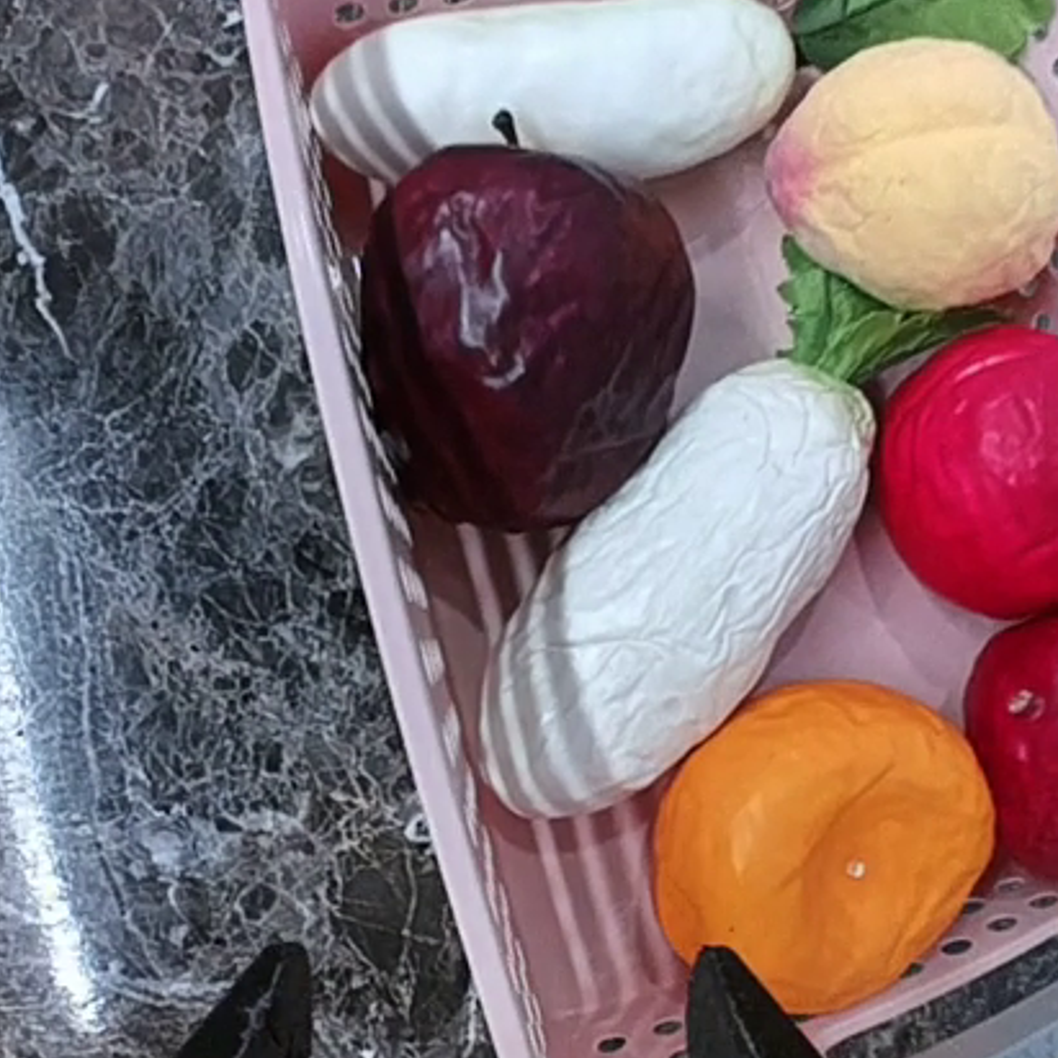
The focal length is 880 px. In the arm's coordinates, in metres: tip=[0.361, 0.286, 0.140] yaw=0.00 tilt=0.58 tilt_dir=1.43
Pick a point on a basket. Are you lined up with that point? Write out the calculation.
Basket: pixel (580, 979)
Going straight down, the gripper lands at: (475, 896)
Offset right in the image: about 0.032 m
Offset up in the image: about -0.046 m
Image right, in the arm's axes = (cos(yaw), sin(yaw)) = (cos(0.00), sin(0.00)) = (1.000, 0.000)
Image up, in the arm's axes = (-sin(yaw), cos(yaw)) = (0.000, 1.000)
Move = offset right * image right + offset up * image up = 0.032 * (1.000, 0.000) + (-0.046) * (0.000, 1.000) = (0.032, -0.046) m
New position = tip + move = (0.361, 0.286) + (0.032, -0.046) = (0.393, 0.240) m
Length of the move = sqrt(0.032^2 + (-0.046)^2) = 0.056 m
Lined up (within 0.02 m)? 0.056 >= 0.02, so no
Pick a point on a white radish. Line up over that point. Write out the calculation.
White radish: pixel (649, 83)
Going straight down, the gripper lands at: (475, 896)
Offset right in the image: about 0.043 m
Offset up in the image: about 0.174 m
Image right, in the arm's axes = (cos(yaw), sin(yaw)) = (cos(0.00), sin(0.00)) = (1.000, 0.000)
Image up, in the arm's axes = (-sin(yaw), cos(yaw)) = (0.000, 1.000)
Move = offset right * image right + offset up * image up = 0.043 * (1.000, 0.000) + 0.174 * (0.000, 1.000) = (0.043, 0.174) m
New position = tip + move = (0.361, 0.286) + (0.043, 0.174) = (0.404, 0.460) m
Length of the move = sqrt(0.043^2 + 0.174^2) = 0.179 m
Lined up before the move (within 0.02 m)? 0.179 >= 0.02, so no
